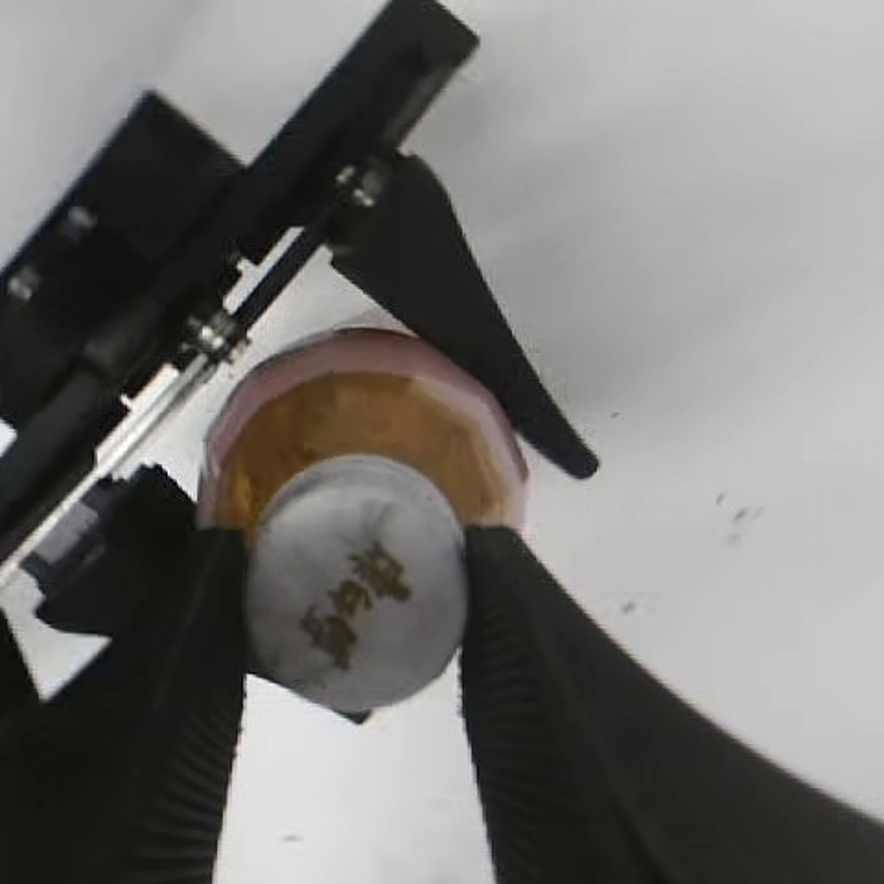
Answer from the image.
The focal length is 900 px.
Q: What's the minimum gripper opening that fits around the white cap? Tell me briefly.
A: It's about 26 mm across.
